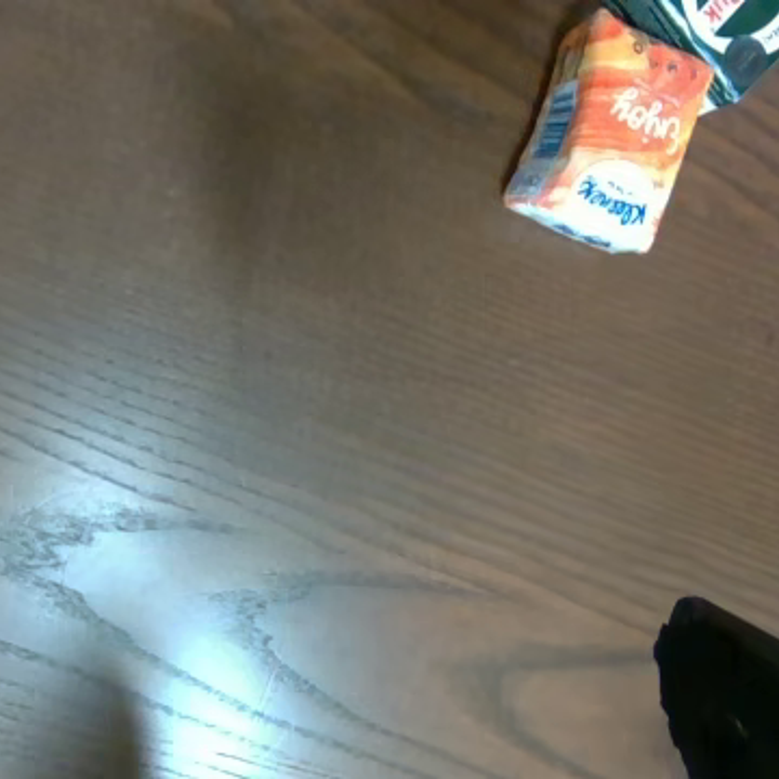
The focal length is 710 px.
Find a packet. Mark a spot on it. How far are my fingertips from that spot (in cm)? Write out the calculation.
Where the fingertips would meet: at (308, 639), depth ≈ 9.5 cm
Packet: at (622, 107), depth ≈ 24.8 cm
Forward = object depth - fingertip depth = 24.8 - 9.5 = 15.3 cm
Right of the fingertips ≈ 11.0 cm
Down from the fingertips ≈ -13.5 cm
Straight-line distance = √(forward² + right² + down²) = √(15.3² + 11.0² + (-13.5)²) = 23.2 cm
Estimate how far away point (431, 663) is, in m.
0.30
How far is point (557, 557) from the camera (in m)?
0.31
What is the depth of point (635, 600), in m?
0.32
